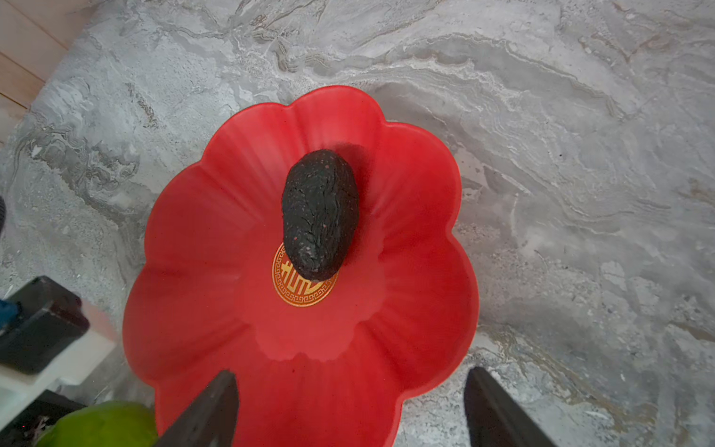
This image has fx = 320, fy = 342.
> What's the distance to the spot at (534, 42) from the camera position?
The photo places the spot at (534, 42) at a depth of 26.5 centimetres.
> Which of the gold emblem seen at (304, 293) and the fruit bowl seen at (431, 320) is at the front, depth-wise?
Of the fruit bowl seen at (431, 320) and the gold emblem seen at (304, 293), the one nearer the lens is the fruit bowl.
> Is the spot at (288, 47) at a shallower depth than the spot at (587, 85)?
no
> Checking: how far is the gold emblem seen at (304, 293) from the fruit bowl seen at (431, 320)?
The estimated distance from the fruit bowl seen at (431, 320) to the gold emblem seen at (304, 293) is 10.4 centimetres.
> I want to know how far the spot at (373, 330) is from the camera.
The spot at (373, 330) sits 22.3 centimetres from the camera.
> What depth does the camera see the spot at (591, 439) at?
The estimated depth of the spot at (591, 439) from the camera is 18.1 centimetres.
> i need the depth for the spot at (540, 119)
The distance between the lens and the spot at (540, 119) is 24.3 centimetres.
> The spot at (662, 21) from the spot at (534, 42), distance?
The spot at (534, 42) lies at a distance from the spot at (662, 21) of about 8.6 centimetres.
